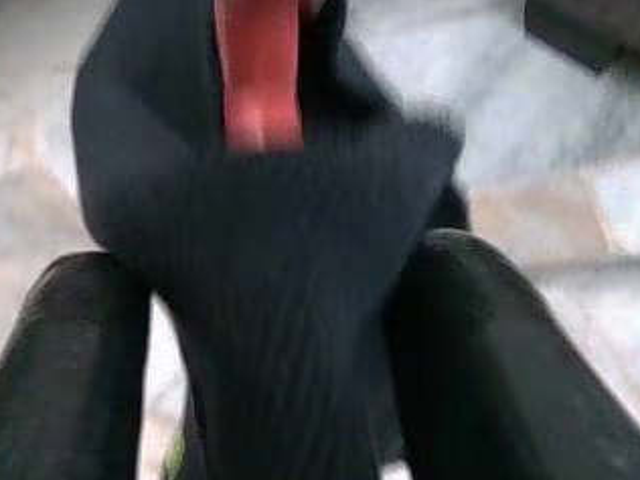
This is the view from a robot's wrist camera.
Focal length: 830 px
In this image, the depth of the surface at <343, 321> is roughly 7.7 centimeters.
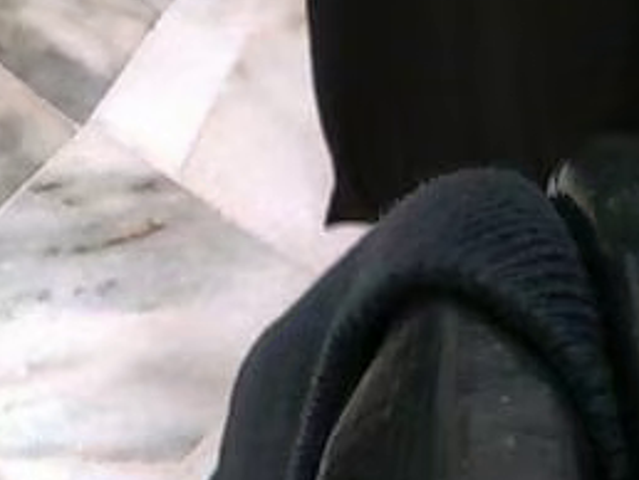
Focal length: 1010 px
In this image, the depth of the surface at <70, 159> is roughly 100.3 centimeters.
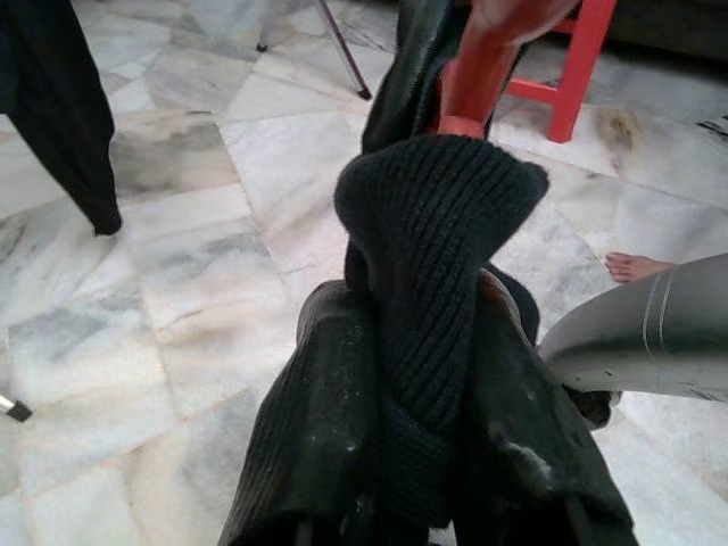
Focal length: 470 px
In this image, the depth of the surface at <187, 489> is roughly 73.6 centimeters.
